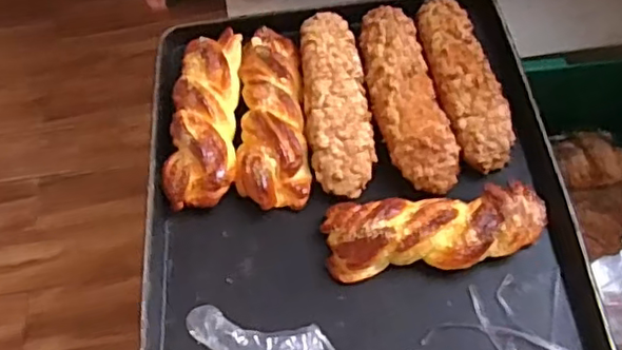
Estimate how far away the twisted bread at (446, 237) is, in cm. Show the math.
Edges: (327, 244), (546, 214)
Actual size ~ 20.9 cm
Apparent size = sqrt((546 - 327)**2 + (244 - 214)**2) = 221 px
Focal length ~ 650 px
Depth = focal length * actual size / apparent size = 650 * 20.9 / 221 = 61.5 cm
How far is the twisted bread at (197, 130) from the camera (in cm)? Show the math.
Edges: (207, 37), (196, 207)
Actual size ~ 18.4 cm
Apparent size = sqrt((207 - 196)**2 + (207 - 37)**2) = 170 px
Depth = focal length * actual size / apparent size = 650 * 18.4 / 170 = 70.4 cm
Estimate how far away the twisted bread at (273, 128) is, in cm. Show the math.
Edges: (271, 29), (270, 209)
Actual size ~ 19.4 cm
Apparent size = sqrt((271 - 270)**2 + (209 - 29)**2) = 180 px
Depth = focal length * actual size / apparent size = 650 * 19.4 / 180 = 70.1 cm
